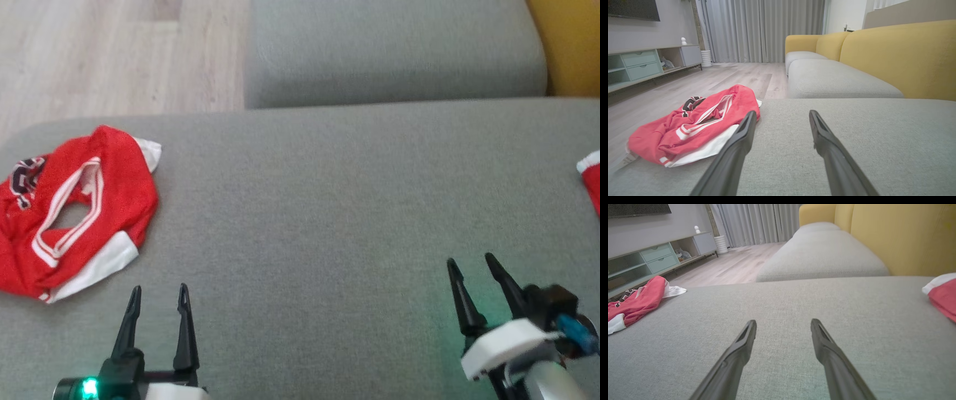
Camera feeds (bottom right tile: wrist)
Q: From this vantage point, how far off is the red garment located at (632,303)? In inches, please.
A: roughly 13 in
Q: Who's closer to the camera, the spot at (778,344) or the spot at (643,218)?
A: the spot at (778,344)
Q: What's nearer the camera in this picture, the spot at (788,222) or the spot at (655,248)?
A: the spot at (655,248)
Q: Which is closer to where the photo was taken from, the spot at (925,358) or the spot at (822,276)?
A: the spot at (925,358)
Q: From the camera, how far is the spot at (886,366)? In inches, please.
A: roughly 6 in
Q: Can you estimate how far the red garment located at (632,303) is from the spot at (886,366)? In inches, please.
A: roughly 22 in
